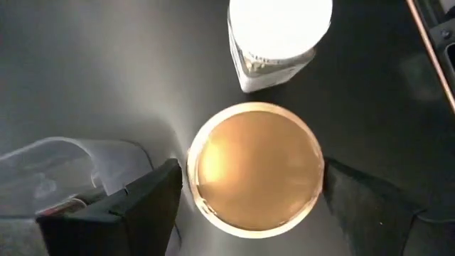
Query: Up or down from the gripper's aim in the wrist cam: how far to the tan-lidded jar?
Result: Up: 0.7 cm.
